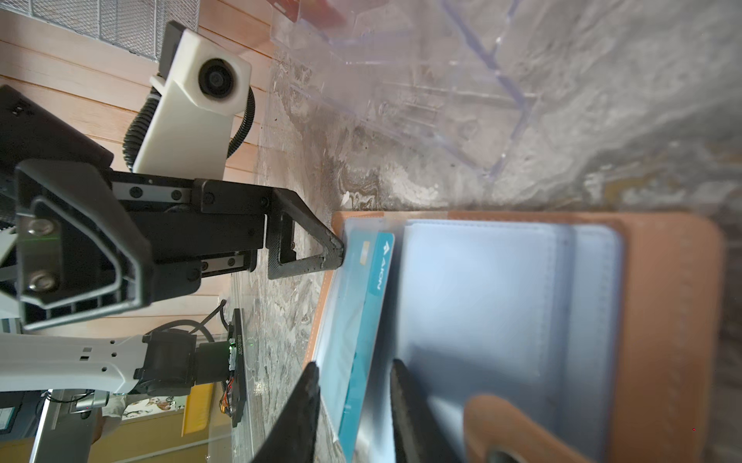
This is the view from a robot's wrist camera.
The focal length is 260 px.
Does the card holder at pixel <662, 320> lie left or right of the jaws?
right

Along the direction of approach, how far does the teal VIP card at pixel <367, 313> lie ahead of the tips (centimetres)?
2.4 centimetres

